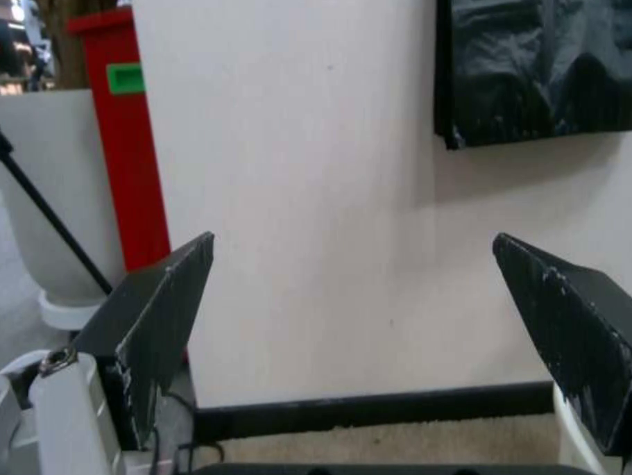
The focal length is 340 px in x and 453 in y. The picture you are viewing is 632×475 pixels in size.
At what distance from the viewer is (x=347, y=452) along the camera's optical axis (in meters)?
0.604

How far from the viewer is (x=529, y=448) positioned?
0.590 meters

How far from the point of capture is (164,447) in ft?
2.086

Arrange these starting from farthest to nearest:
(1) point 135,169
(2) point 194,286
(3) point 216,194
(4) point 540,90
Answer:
1. (1) point 135,169
2. (3) point 216,194
3. (4) point 540,90
4. (2) point 194,286

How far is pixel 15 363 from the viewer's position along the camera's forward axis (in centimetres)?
83.7

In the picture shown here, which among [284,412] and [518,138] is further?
[284,412]

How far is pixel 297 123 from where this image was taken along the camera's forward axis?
511 mm

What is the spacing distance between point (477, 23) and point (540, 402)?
0.541 metres

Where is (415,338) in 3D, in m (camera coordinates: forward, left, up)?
(0.607, -0.179, -0.136)

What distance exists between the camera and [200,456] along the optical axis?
0.615m

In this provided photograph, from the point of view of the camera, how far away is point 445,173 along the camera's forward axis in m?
0.532

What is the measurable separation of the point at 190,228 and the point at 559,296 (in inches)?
21.08

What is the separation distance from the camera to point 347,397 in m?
0.635

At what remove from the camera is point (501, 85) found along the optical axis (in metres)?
0.421

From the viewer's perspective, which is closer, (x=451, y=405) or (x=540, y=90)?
(x=540, y=90)

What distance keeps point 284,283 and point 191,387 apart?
0.342 metres

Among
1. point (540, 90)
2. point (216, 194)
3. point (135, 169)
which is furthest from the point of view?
point (135, 169)

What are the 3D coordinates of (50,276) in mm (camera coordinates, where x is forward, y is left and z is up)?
(820, 636, -70)

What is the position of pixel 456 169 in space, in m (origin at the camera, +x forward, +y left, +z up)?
(0.531, -0.223, 0.080)

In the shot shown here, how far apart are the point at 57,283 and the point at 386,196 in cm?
80.3

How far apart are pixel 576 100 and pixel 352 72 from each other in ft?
0.974

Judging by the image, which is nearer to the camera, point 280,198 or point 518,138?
point 518,138

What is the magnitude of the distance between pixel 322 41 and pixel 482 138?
0.240 metres
